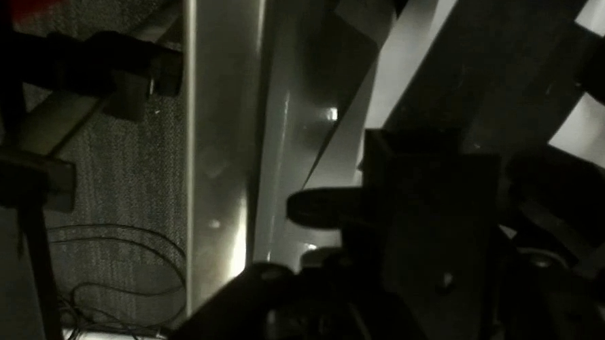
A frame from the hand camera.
nearer the camera, the drawer at x=230, y=112 or the surface at x=78, y=106 ... the drawer at x=230, y=112
dist the surface at x=520, y=152 to the surface at x=266, y=210 ... 4 in
Euclidean the surface at x=131, y=184–the black block at x=440, y=215 ... 40 in
the black block at x=440, y=215 or the surface at x=520, y=152 in front ... the black block at x=440, y=215
the surface at x=393, y=51 vs the surface at x=222, y=90 nearer ... the surface at x=222, y=90
the surface at x=266, y=210 depth value ... 8 in
measured depth of the surface at x=131, y=184 ... 42 in
the surface at x=442, y=47 camera range ... 7 in
